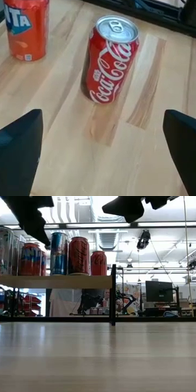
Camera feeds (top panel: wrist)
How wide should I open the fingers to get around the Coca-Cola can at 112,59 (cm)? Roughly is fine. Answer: That'd be about 6 cm.
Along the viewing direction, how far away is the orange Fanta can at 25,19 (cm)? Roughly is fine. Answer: It's roughly 33 cm from the lens.
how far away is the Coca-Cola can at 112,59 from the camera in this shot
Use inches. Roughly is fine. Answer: The depth is 11 in.
